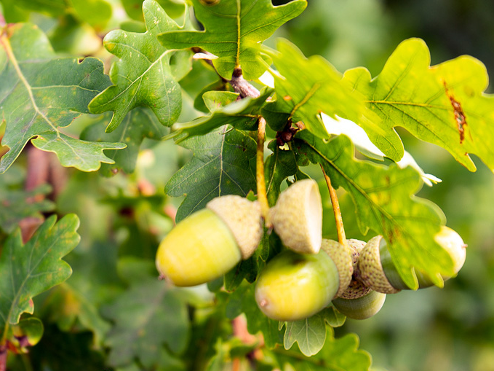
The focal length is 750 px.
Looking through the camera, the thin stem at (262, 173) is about 19.3 centimetres away.
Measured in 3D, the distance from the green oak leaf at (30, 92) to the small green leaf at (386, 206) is 12.0 centimetres.
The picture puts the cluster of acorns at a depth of 18.9 centimetres.
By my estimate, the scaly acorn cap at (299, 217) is 18.0 centimetres from the camera.
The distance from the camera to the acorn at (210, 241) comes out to 18.0 centimetres.
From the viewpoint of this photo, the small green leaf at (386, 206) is 19.2 centimetres away.
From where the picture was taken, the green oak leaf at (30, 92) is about 24.0 centimetres away.
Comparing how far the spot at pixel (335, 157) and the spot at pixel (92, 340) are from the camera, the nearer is the spot at pixel (335, 157).
